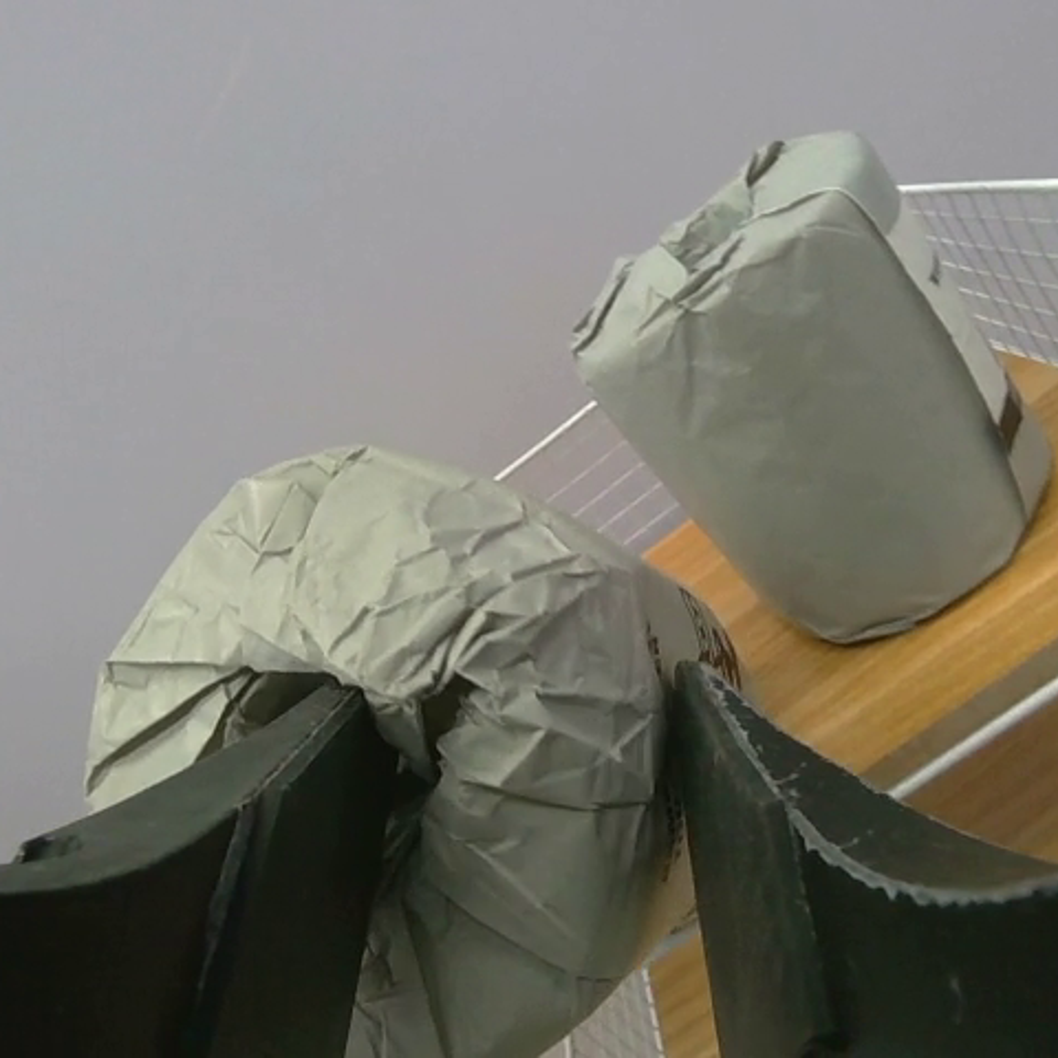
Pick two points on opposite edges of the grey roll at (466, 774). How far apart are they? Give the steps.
Real size ≈ 9.8 cm
Edges: (206, 521), (648, 951)
Size in pixels = √((648 − 206)² + (951 − 521)²) = 617 px
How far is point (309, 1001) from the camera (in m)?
0.097
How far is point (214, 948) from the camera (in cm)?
7.2
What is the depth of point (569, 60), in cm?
36.3
